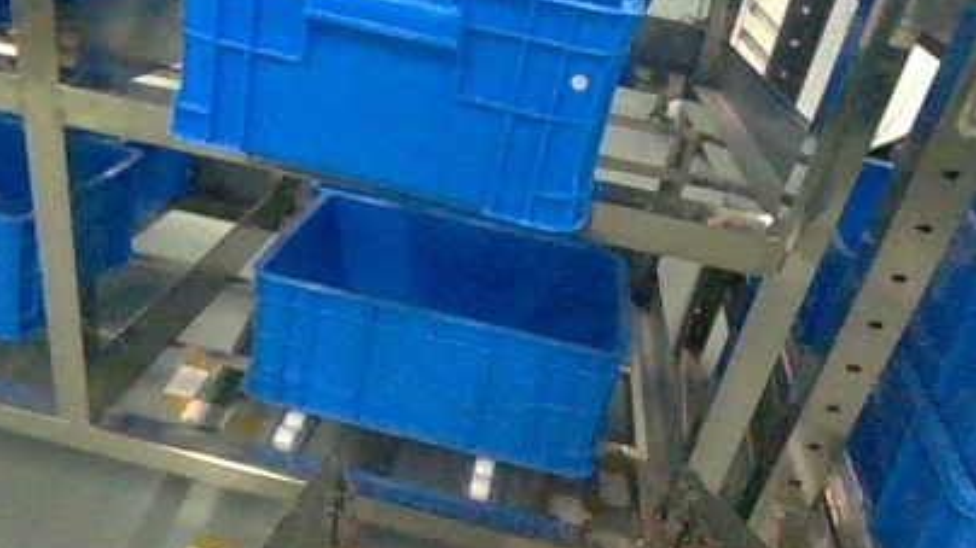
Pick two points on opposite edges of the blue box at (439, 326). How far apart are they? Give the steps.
Real span: about 40.4 cm
Endpoints: (256, 284), (616, 368)
Apparent span = sqrt((616 - 256)^2 + (368 - 284)^2) = 370 px
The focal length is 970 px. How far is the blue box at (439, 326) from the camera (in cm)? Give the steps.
Distance = focal length * real span / apparent span = 970 * 40.4 / 370 = 105.9 cm
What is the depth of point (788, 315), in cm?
80.9
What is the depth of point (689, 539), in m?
0.09
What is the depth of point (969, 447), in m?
0.83
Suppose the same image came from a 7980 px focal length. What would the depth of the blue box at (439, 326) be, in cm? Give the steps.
Distance = focal length * real span / apparent span = 7980 * 40.4 / 370 = 871.3 cm
